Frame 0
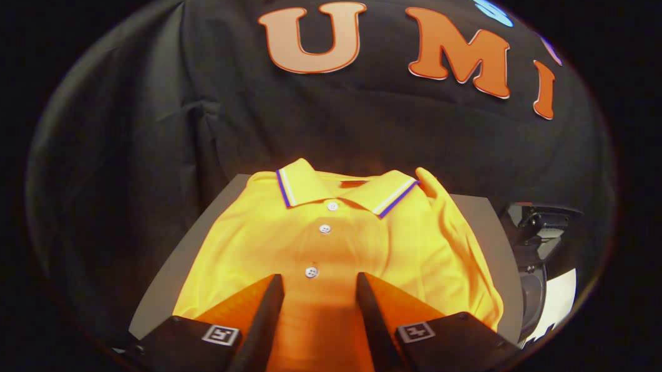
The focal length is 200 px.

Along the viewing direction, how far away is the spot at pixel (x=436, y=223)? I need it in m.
0.188 m

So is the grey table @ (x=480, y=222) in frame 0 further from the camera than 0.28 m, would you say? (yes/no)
no

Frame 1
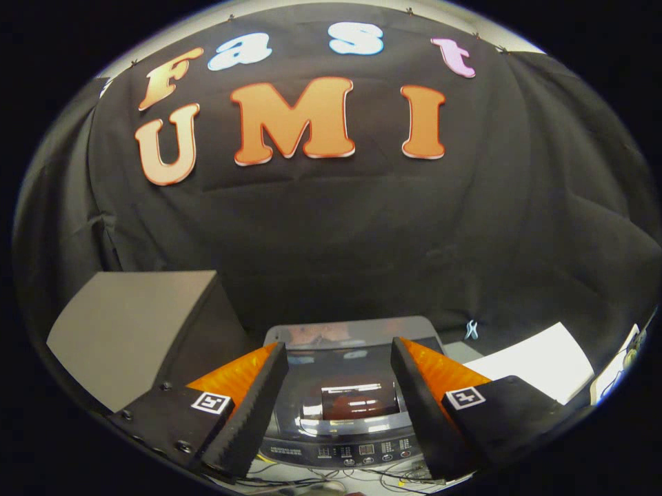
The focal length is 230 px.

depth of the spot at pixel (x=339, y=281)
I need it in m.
0.828 m

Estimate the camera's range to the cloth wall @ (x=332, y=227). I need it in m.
0.724 m

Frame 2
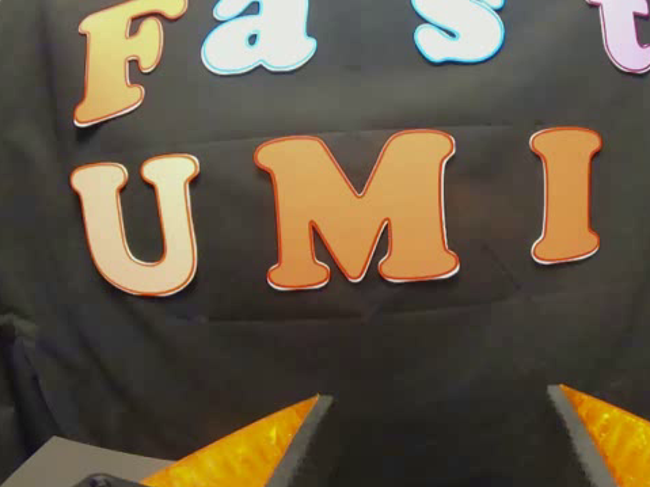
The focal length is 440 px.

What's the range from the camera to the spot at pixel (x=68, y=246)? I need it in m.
0.884 m

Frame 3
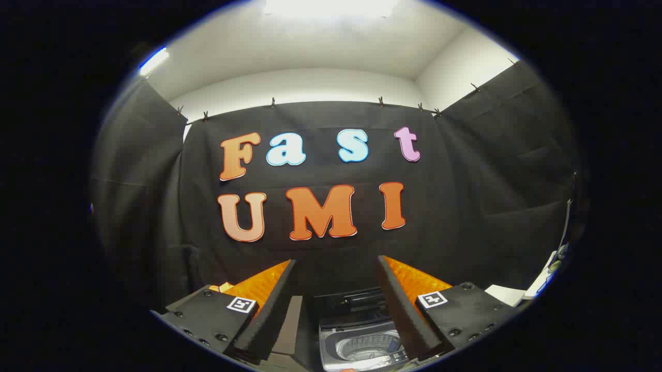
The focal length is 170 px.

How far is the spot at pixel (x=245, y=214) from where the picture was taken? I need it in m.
0.877 m

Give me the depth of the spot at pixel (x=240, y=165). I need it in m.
0.930 m

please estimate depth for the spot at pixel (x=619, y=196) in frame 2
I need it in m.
0.775 m

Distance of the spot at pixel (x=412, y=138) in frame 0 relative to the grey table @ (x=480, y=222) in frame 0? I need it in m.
0.504 m

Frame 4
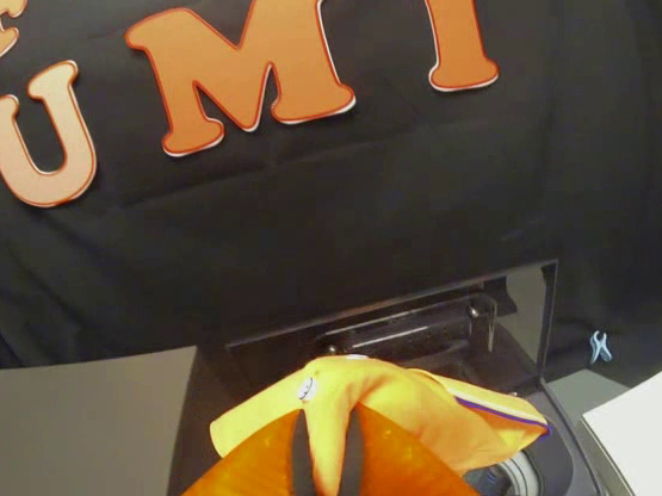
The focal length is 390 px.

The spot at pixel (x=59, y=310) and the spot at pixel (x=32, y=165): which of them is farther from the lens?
the spot at pixel (x=59, y=310)

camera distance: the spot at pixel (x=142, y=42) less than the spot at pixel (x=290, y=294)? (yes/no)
yes

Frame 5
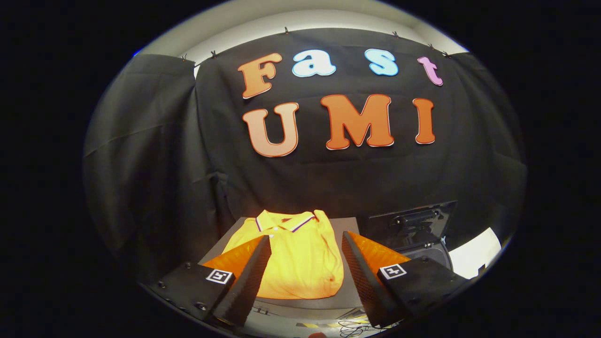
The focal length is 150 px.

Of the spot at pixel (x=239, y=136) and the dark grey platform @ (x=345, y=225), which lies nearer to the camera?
the dark grey platform @ (x=345, y=225)

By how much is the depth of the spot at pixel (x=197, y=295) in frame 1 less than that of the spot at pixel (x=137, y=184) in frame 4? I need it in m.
0.435 m

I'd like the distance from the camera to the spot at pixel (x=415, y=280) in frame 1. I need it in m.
0.865 m

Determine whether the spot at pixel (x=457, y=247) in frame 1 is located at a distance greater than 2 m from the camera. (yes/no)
no

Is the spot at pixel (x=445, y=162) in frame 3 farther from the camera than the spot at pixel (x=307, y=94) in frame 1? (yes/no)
yes

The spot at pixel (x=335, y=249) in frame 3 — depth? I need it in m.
0.889 m

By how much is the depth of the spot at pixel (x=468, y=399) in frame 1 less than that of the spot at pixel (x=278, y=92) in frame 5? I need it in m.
0.653 m

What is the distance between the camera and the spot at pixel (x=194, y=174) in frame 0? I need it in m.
0.696 m

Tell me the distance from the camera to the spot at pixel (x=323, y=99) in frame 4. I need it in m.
0.643 m

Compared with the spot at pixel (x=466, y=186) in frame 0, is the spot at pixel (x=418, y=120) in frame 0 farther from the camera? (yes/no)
no

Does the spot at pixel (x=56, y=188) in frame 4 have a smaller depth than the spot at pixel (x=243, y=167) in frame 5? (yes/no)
yes

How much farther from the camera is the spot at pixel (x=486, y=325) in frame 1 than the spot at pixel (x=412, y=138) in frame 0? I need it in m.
0.358 m

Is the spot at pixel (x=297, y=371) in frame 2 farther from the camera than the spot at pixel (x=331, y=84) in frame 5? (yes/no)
yes

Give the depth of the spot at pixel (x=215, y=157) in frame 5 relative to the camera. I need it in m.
0.887 m

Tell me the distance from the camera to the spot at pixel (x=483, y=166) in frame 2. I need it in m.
0.778 m

